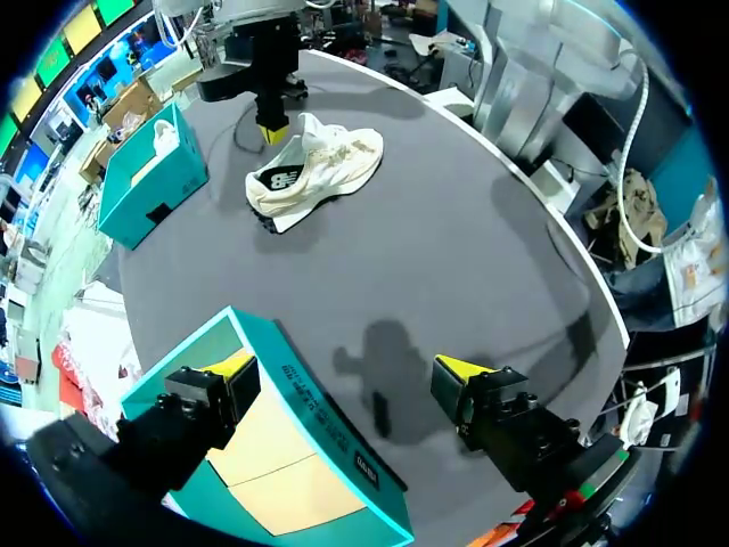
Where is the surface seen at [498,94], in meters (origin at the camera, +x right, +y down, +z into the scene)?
(0.471, -0.581, 0.520)

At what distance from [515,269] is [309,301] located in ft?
1.248

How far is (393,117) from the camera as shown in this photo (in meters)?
0.522

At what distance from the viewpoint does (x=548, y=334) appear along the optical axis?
1.104 ft

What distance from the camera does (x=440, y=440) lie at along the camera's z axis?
29.8cm

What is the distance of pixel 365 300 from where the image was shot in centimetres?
38.0

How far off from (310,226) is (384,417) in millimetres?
349

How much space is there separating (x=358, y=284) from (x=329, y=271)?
5.2 cm

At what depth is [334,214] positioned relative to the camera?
433 millimetres

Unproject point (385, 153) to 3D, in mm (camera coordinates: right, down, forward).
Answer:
(67, -257, 478)

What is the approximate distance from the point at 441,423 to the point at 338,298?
267 millimetres

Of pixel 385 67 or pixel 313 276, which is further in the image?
pixel 385 67

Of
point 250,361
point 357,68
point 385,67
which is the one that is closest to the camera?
point 250,361

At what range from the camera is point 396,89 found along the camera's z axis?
1.888 ft

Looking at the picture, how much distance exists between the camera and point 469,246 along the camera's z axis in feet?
1.314

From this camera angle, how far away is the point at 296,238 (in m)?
0.421

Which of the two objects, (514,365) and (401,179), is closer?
(514,365)

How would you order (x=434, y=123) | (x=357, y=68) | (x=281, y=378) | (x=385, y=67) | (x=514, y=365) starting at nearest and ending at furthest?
(x=281, y=378)
(x=514, y=365)
(x=434, y=123)
(x=357, y=68)
(x=385, y=67)

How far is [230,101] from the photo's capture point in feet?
2.033

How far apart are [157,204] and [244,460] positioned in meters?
0.580

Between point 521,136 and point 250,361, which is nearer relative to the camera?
point 250,361

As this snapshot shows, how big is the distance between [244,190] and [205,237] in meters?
0.132

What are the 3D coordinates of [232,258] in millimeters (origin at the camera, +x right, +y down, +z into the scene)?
(-231, -25, 417)
